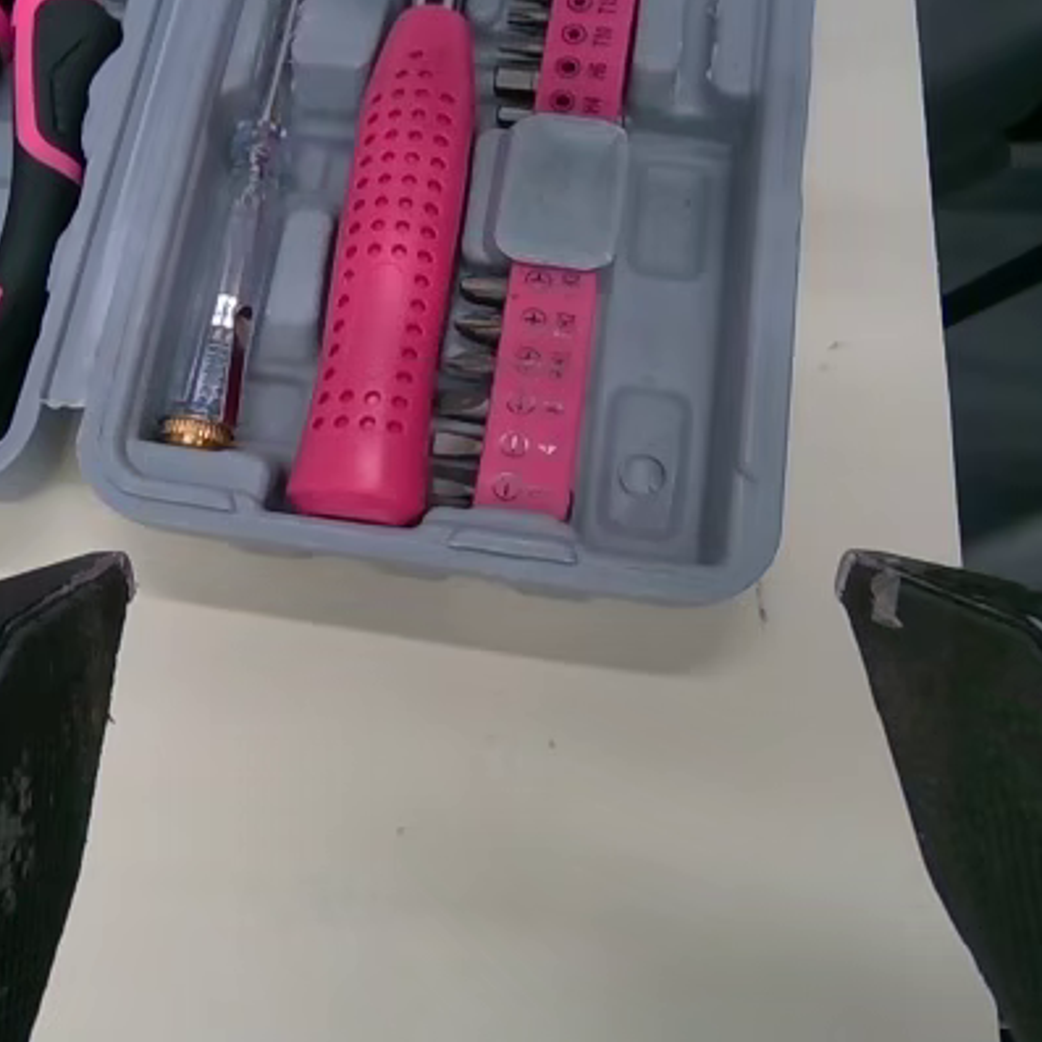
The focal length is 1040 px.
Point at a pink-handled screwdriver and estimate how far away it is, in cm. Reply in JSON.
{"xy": [363, 450], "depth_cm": 17.1}
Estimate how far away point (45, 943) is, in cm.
7.5
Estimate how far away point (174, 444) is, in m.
0.178
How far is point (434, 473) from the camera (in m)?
0.180
